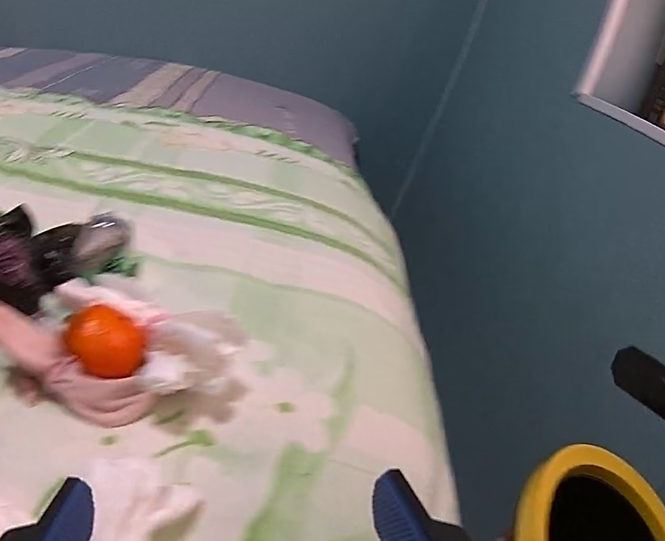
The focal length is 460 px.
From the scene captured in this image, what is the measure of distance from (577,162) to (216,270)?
764 millimetres

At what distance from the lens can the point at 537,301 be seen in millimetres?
833

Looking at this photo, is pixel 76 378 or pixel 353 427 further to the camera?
pixel 353 427

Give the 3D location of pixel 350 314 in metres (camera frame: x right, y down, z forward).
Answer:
(0.016, 0.038, 0.404)

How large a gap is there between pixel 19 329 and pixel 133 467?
122 mm

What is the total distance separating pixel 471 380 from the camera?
3.160 ft

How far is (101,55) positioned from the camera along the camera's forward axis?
142.0cm

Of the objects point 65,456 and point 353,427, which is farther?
point 353,427

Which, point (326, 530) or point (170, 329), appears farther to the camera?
point (170, 329)

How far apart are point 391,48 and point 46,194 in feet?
4.694

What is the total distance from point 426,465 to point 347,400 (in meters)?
0.076

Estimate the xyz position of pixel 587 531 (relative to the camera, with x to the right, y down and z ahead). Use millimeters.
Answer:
(280, 241, 366)

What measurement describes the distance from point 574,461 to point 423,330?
3.082 feet

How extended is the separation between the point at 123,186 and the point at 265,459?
0.380 metres

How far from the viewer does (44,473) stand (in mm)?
191

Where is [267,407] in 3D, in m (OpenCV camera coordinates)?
(-0.041, 0.087, 0.284)

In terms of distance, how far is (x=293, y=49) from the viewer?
153.8 cm

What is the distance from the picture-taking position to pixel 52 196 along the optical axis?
435mm

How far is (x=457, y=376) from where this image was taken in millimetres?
1021

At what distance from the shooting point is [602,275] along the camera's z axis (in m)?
0.678

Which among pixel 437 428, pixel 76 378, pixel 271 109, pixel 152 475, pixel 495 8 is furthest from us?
pixel 495 8

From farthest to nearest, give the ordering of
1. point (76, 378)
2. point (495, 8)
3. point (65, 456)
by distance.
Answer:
point (495, 8), point (76, 378), point (65, 456)

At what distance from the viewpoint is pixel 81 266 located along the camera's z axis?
31.3 centimetres
